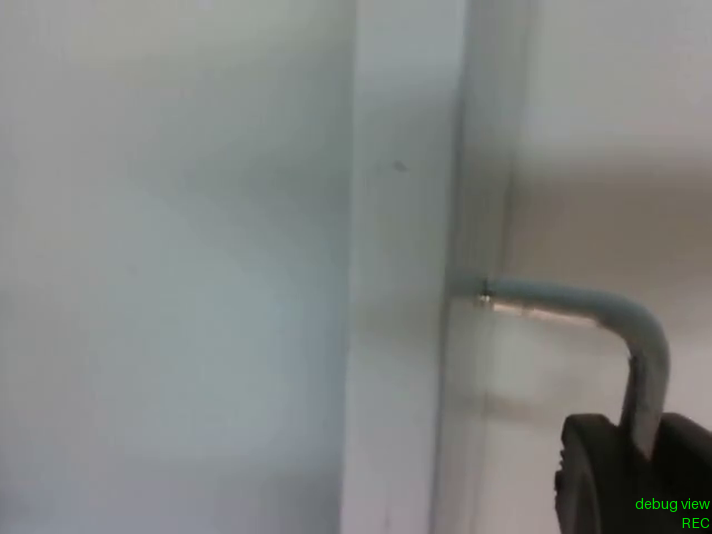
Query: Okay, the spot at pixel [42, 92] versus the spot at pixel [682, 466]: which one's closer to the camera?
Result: Pretty sure it's the spot at pixel [682, 466].
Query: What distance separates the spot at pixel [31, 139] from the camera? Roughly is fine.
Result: The depth is 18 centimetres.
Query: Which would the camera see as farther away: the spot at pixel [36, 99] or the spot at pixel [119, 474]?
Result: It's the spot at pixel [119, 474].
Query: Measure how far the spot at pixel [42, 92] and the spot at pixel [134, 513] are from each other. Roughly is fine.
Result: The distance is about 12 centimetres.
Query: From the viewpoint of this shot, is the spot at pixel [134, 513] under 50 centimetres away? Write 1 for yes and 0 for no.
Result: 1
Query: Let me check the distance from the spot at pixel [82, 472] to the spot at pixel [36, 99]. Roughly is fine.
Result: About 11 centimetres, straight-line.
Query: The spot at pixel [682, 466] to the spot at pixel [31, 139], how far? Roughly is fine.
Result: Straight line: 17 centimetres.
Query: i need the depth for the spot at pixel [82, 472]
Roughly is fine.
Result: Approximately 21 centimetres.
